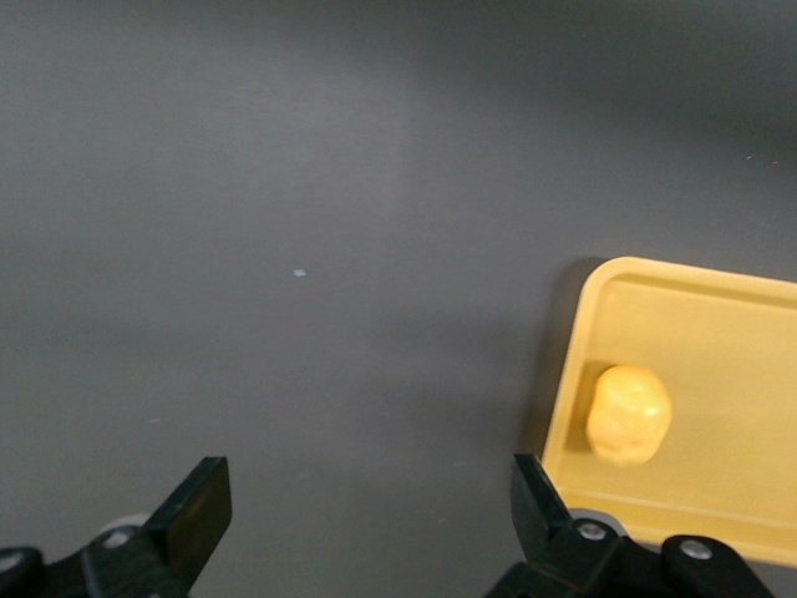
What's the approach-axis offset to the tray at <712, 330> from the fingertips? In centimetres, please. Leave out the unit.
28.1
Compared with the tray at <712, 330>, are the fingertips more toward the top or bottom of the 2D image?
bottom
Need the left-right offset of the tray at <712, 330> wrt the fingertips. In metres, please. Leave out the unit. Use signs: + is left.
-0.297
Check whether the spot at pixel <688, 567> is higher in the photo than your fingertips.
no
